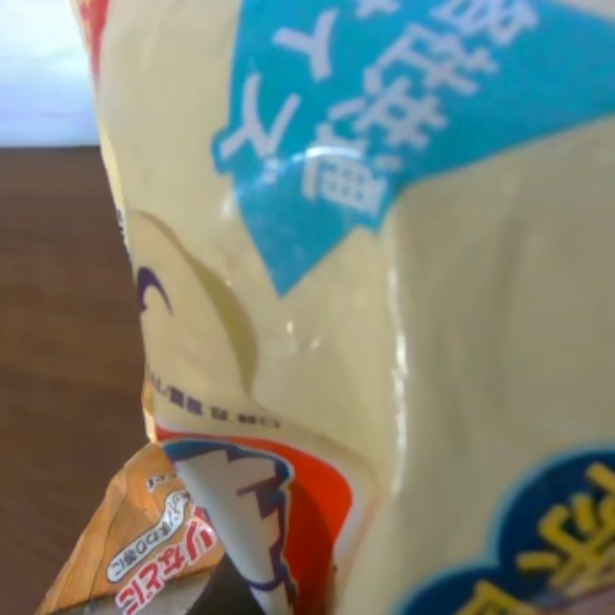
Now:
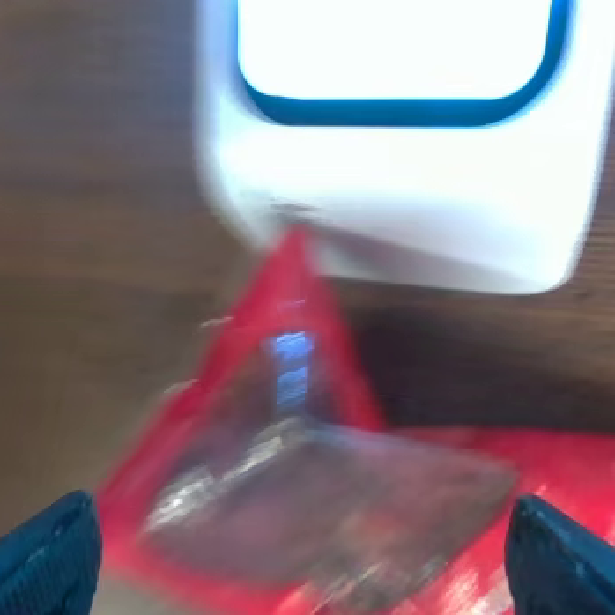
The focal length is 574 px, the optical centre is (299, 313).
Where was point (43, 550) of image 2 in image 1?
on the gripper
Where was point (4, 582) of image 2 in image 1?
on the gripper
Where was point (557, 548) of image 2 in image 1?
on the gripper
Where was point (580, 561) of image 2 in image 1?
on the gripper
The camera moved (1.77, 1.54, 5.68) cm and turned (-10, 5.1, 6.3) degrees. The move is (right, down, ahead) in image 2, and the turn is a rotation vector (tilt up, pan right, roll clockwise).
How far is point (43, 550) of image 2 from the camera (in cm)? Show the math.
Match in image 1: it moves with the camera, so can't triangulate
Depth by eye ~ 7.5 cm
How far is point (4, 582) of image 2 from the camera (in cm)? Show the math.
Match in image 1: it moves with the camera, so can't triangulate
Depth by eye ~ 6.6 cm
